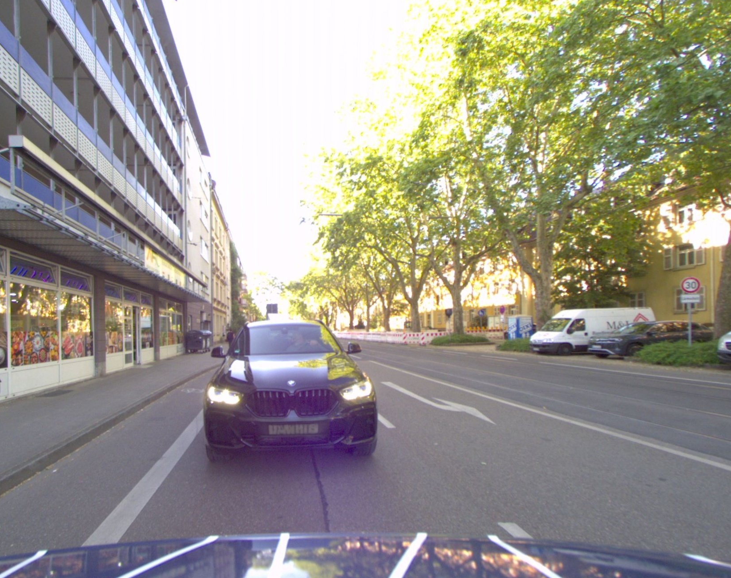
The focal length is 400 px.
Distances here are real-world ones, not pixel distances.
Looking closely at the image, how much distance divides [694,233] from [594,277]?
5.77m

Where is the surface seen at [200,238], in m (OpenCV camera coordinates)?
(-12.61, -3.79, 29.12)

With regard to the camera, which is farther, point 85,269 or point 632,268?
point 632,268

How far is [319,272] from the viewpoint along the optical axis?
241 feet

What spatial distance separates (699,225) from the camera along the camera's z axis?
1247 inches

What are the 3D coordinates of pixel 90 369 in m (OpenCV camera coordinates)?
(-7.85, 2.22, 10.02)

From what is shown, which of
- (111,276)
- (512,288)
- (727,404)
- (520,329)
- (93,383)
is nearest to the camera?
(727,404)

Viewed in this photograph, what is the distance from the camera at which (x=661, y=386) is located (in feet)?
38.4

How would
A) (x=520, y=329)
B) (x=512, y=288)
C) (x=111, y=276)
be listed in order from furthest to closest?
(x=512, y=288) → (x=520, y=329) → (x=111, y=276)

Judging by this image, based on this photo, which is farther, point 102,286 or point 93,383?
point 102,286

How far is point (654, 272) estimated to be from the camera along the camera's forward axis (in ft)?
113

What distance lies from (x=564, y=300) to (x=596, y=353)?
50.8 ft

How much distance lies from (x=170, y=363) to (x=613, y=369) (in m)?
17.6

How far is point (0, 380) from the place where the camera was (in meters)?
6.28

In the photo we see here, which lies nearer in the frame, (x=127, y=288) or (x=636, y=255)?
(x=127, y=288)

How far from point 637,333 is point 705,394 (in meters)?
12.0

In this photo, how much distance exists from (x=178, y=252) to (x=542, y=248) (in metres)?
21.8

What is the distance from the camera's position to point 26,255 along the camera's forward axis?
7.20 meters

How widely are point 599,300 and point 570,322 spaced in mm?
12344

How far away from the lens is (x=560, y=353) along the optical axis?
22272 millimetres

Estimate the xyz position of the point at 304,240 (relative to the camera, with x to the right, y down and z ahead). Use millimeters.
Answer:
(-12649, -9307, 78629)

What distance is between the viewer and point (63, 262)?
8.45 m

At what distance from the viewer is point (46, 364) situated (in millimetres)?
7828
